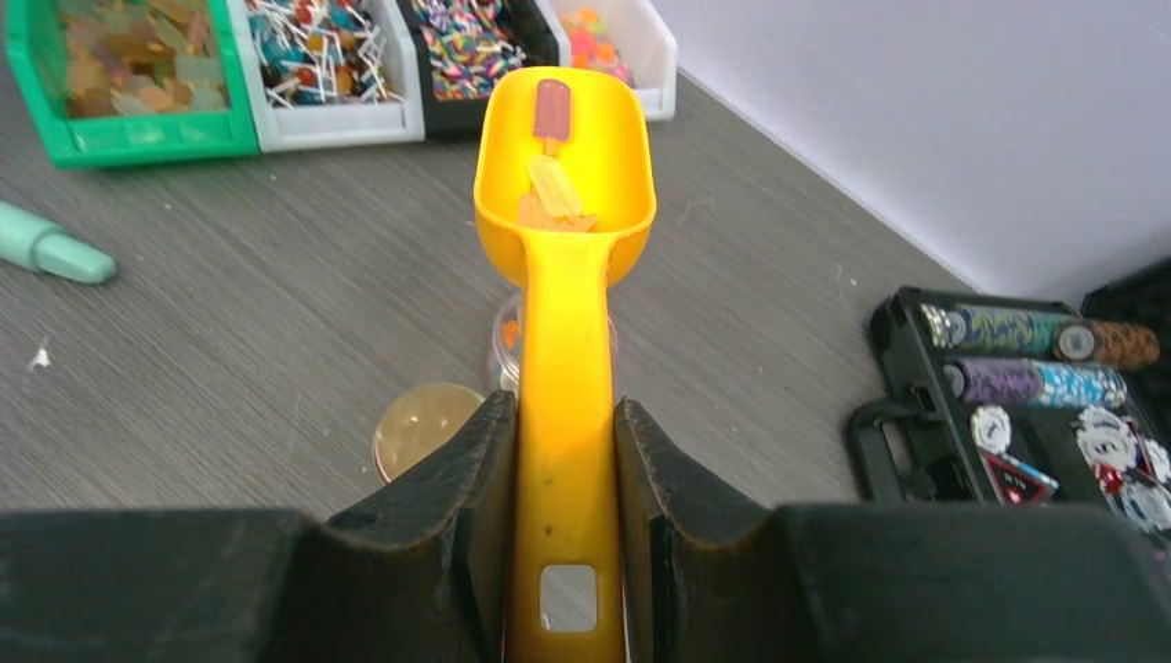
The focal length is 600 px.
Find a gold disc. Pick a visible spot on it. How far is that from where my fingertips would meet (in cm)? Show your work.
Where the fingertips would meet: pixel (566, 411), depth ≈ 14.9 cm
Gold disc: pixel (424, 417), depth ≈ 38.3 cm
Forward = object depth − fingertip depth = 38.3 − 14.9 = 23.4 cm
Right of the fingertips ≈ -9.6 cm
Down from the fingertips ≈ 3.2 cm
Total distance = √(forward² + right² + down²) = √(23.4² + (-9.6)² + 3.2²) = 25.5 cm
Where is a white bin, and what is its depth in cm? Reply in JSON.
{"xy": [307, 127], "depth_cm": 43.7}
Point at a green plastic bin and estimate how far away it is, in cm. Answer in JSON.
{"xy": [111, 141], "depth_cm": 38.8}
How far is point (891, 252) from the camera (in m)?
0.61
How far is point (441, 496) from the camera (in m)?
0.08
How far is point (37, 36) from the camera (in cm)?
38.0
